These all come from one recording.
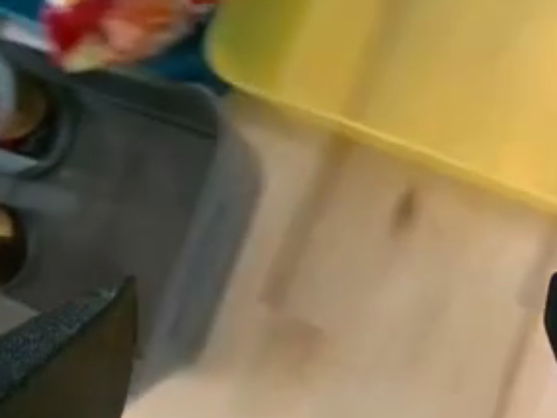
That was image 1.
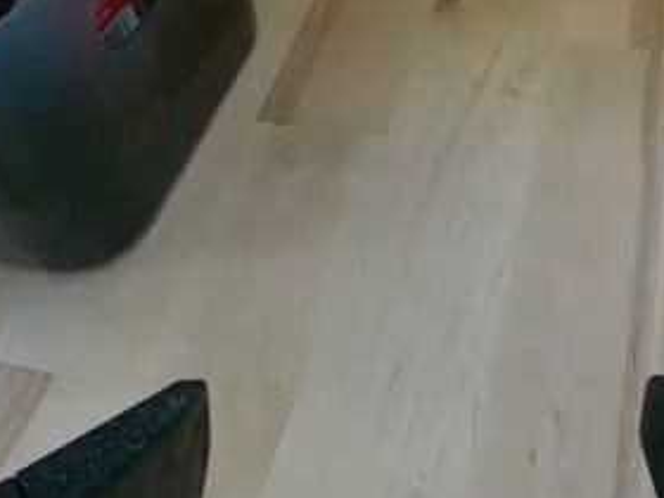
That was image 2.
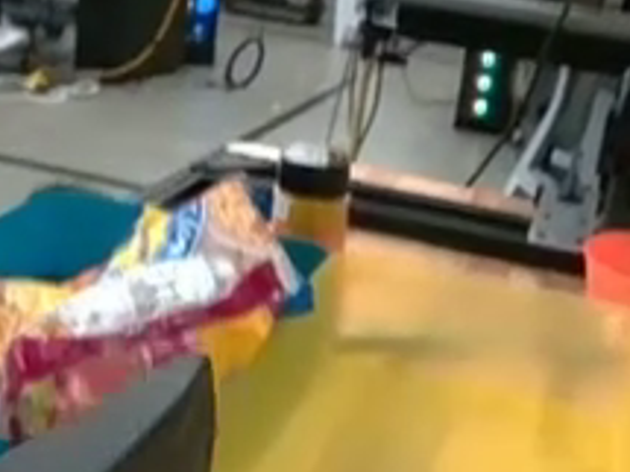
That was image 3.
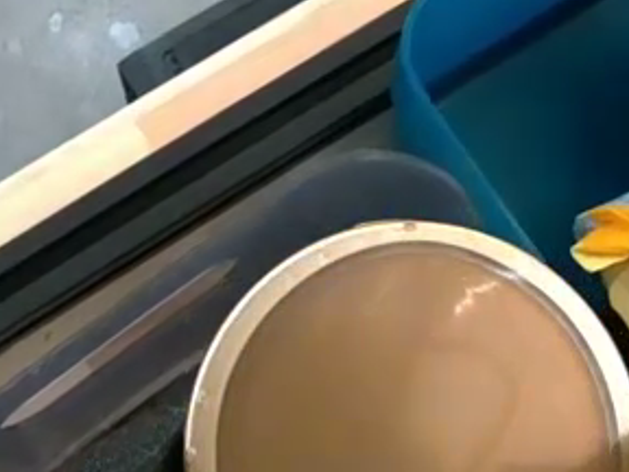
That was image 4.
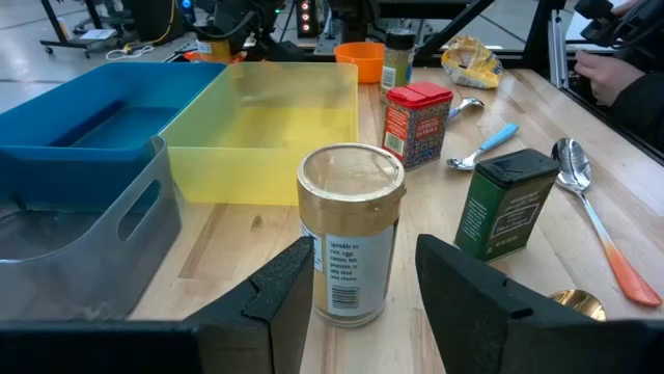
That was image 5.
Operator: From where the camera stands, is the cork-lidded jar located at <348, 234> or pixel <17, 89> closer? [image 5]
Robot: The cork-lidded jar located at <348, 234>.
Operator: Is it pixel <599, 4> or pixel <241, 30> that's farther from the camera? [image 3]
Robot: Pixel <241, 30>.
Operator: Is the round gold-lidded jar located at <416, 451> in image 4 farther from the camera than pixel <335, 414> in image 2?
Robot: Nope.
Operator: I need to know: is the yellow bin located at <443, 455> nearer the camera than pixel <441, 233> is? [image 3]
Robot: Yep.
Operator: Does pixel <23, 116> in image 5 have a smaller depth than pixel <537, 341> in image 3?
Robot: Yep.
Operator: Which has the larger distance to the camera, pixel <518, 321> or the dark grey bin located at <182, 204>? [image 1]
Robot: The dark grey bin located at <182, 204>.
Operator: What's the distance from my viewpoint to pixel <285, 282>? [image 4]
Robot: 90 millimetres.
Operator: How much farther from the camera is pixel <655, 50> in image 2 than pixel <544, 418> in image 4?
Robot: 147 millimetres.
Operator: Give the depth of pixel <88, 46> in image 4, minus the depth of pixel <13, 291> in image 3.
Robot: 606 millimetres.
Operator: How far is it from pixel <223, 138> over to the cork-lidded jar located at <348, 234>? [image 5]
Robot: 326 millimetres.
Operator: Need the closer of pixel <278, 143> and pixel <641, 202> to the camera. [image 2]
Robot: Pixel <641, 202>.
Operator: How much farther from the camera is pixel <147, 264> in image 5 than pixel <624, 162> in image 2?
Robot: 44 millimetres.
